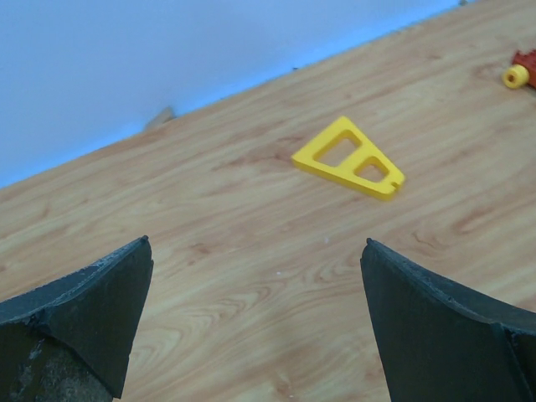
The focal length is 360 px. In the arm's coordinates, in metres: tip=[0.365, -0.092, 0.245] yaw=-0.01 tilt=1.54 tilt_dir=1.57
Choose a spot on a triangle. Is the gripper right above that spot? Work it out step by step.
Triangle: pixel (343, 173)
Going straight down, the gripper lands at: (308, 373)
Gap right in the picture ≈ 0.060 m
Gap up in the picture ≈ 0.213 m
Picture right, in the arm's axes = (cos(yaw), sin(yaw)) = (cos(-0.01), sin(-0.01)) = (1.000, -0.010)
Picture up, in the arm's axes = (-sin(yaw), cos(yaw)) = (0.010, 1.000)
Move = gap right × picture right + gap up × picture up = 0.060 × (1.000, -0.010) + 0.213 × (0.010, 1.000) = (0.062, 0.212) m
New position = tip + move = (0.365, -0.092) + (0.062, 0.212) = (0.427, 0.120) m
Length of the move = √(0.062² + 0.212²) = 0.221 m
Lined up (within 0.02 m)? 0.221 ≥ 0.02, so no
